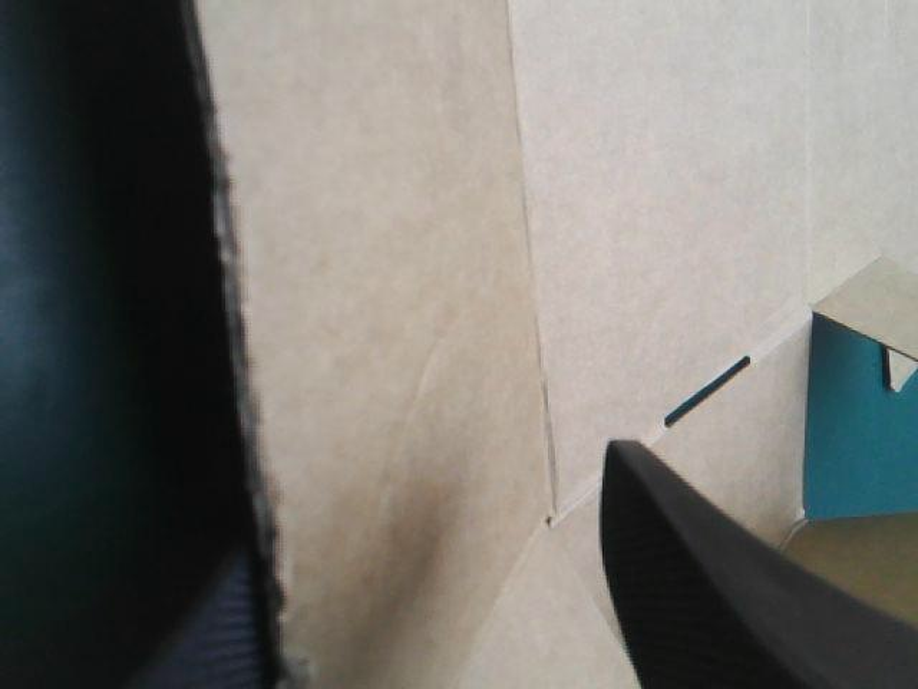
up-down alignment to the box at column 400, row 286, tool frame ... 0.037 metres up
